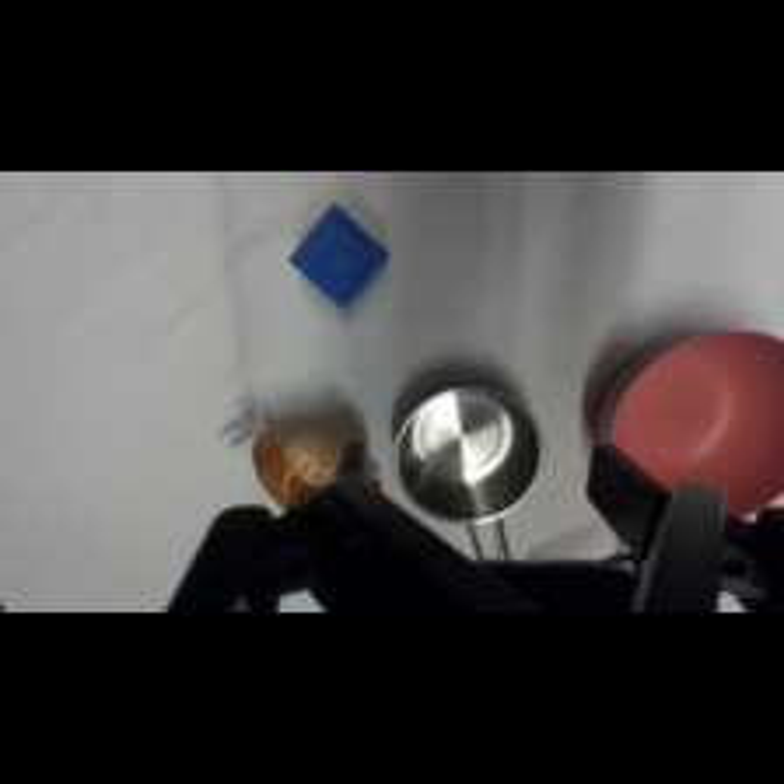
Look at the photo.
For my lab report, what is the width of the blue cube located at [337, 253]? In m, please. 0.055 metres
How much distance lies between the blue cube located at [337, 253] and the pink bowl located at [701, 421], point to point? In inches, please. 14.5 inches
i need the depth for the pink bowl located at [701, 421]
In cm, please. 40.2 centimetres
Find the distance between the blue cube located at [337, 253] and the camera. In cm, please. 32.6 centimetres
